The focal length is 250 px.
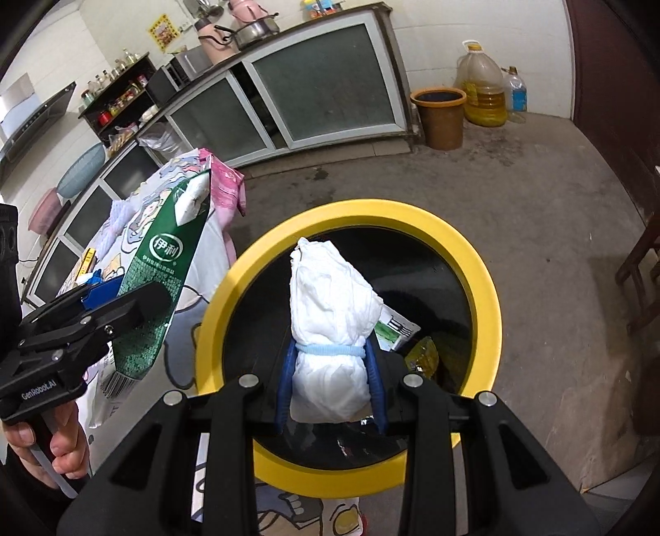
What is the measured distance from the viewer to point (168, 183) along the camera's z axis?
0.465m

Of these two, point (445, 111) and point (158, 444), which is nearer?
point (158, 444)

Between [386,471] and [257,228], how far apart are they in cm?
116.6

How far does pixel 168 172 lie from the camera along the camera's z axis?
21.12 inches

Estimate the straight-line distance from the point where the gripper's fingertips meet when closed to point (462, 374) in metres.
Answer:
0.111

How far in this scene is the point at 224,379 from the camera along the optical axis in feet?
0.710

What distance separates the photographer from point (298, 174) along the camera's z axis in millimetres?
1323

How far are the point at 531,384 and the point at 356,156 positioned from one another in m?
1.217

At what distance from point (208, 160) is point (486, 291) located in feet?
2.512

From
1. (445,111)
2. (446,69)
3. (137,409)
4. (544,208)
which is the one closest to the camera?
(137,409)

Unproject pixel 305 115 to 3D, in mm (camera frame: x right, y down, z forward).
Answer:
(-115, -731, 1053)

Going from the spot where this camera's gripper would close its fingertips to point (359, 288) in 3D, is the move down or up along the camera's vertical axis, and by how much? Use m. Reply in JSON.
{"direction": "up", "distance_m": 0.028}

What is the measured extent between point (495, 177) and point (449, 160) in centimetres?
23.0

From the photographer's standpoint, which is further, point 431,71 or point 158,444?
point 431,71

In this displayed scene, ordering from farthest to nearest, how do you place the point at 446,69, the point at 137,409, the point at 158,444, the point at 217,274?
the point at 446,69, the point at 217,274, the point at 137,409, the point at 158,444

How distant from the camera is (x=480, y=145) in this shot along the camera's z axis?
3.211 feet

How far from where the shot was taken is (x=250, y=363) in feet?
0.865

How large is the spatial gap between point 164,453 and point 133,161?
2.109 meters

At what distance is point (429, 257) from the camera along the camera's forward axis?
0.227 metres

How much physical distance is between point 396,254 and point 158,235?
224mm

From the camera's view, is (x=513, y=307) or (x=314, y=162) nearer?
(x=513, y=307)

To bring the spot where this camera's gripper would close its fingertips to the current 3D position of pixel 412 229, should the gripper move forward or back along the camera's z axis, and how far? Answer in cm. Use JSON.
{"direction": "forward", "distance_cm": 9.9}

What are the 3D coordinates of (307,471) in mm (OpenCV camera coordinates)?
(-15, 141, 133)

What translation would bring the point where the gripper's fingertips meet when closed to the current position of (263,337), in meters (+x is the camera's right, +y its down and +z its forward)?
(-0.080, 0.046, 0.159)

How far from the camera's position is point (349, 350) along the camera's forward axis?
9.8 cm

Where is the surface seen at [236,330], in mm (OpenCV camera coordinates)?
(-103, 69, 259)

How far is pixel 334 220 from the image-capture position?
27.0 centimetres
